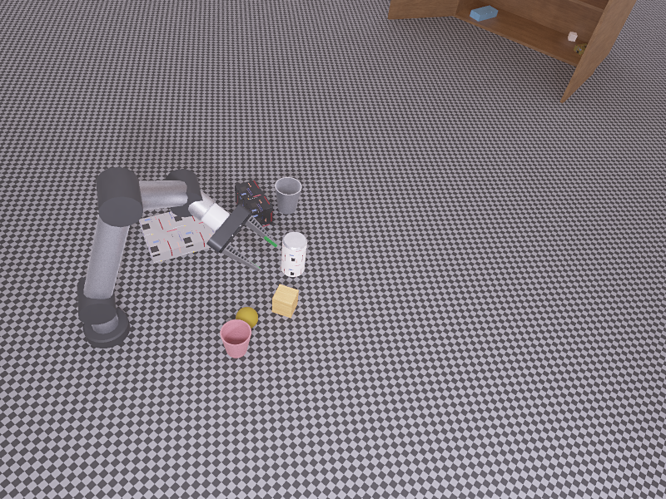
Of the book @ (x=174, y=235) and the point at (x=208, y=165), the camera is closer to the book @ (x=174, y=235).
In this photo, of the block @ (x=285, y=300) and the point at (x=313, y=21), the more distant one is the point at (x=313, y=21).
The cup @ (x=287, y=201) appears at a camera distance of 161 centimetres.
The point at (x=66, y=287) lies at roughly 140 centimetres from the camera.
